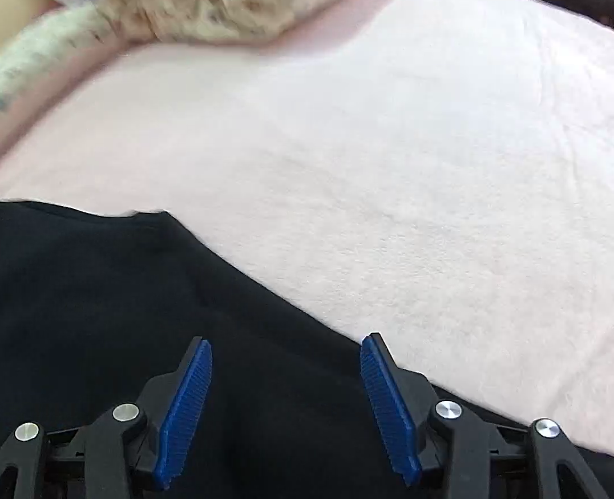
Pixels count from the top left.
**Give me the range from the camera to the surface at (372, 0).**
~55.1 centimeters.

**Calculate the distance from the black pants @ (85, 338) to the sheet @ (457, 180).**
~28.3 centimeters.

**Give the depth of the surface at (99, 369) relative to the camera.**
~16.5 centimeters.

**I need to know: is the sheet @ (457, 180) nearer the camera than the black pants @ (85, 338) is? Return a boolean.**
False

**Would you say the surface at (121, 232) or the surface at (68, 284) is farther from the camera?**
The surface at (121, 232).

